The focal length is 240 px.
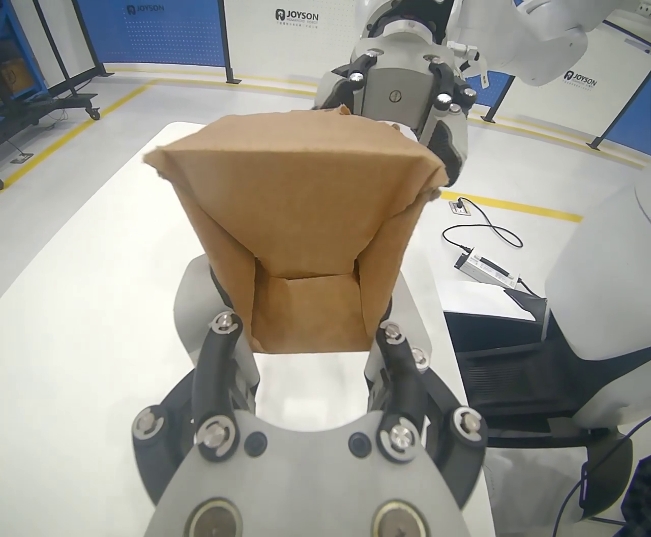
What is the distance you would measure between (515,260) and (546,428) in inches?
40.54

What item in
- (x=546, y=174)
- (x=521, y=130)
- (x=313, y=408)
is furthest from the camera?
(x=521, y=130)

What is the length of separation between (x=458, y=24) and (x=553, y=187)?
2.446m

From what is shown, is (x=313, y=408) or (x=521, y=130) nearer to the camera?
(x=313, y=408)

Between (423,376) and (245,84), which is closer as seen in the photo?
(423,376)

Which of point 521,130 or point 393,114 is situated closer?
point 393,114

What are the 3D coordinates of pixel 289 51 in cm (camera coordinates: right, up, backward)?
(-21.6, 224.6, -234.2)

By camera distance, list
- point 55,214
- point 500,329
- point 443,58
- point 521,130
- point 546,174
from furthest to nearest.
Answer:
point 521,130
point 546,174
point 55,214
point 500,329
point 443,58

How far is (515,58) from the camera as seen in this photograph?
0.866ft

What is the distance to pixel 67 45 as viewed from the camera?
2052mm

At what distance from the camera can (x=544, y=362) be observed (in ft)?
1.774

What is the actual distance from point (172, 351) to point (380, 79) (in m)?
0.324

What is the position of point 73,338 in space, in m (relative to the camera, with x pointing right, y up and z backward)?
(-0.275, -0.076, -0.264)

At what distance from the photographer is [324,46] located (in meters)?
2.275

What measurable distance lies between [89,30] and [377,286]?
4.088 metres

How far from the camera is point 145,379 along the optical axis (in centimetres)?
25.2

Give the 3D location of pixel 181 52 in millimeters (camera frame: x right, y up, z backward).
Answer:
(-1369, 2345, -2398)

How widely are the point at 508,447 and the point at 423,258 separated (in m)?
0.424

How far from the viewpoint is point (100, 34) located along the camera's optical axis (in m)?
2.232

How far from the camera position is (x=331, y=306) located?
0.102m

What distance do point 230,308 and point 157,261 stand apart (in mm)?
313

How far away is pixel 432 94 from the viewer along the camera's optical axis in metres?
0.156

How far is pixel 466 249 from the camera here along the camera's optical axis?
49.69 inches
